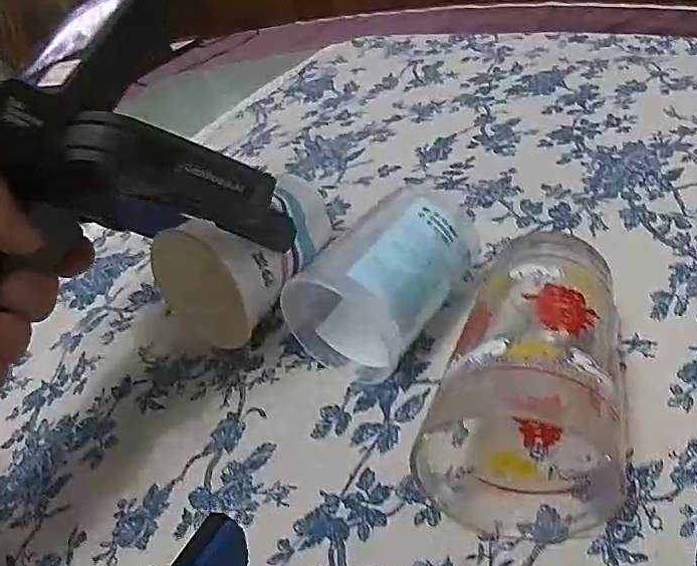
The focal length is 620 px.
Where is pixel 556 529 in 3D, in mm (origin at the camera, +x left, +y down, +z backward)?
(-69, 83, -188)

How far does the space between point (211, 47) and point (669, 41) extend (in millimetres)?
1357

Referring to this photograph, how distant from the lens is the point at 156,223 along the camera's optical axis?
0.330 m

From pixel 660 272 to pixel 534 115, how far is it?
0.691ft

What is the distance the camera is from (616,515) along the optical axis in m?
0.186

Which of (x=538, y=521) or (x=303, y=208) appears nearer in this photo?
(x=538, y=521)

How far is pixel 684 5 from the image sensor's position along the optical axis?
0.964 m

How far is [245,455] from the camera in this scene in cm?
26.3

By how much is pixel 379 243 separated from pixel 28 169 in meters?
0.145

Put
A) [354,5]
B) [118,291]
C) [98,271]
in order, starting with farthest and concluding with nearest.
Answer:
[354,5]
[98,271]
[118,291]

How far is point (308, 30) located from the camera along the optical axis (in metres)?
1.408

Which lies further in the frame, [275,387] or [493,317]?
[275,387]

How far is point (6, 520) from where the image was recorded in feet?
0.911

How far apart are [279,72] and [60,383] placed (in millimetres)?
515

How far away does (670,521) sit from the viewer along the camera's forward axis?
176mm

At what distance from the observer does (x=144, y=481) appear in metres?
0.269

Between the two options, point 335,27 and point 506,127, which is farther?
point 335,27

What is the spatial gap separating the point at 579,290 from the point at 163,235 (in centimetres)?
20.2

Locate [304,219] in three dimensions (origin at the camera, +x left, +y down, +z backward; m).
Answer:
(0.024, -0.034, -0.334)

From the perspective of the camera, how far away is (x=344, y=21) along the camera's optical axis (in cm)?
137.6

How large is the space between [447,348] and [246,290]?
100mm

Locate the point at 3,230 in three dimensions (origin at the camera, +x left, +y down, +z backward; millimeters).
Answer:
(126, -22, -200)

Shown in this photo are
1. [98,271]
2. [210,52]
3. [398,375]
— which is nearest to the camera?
[398,375]
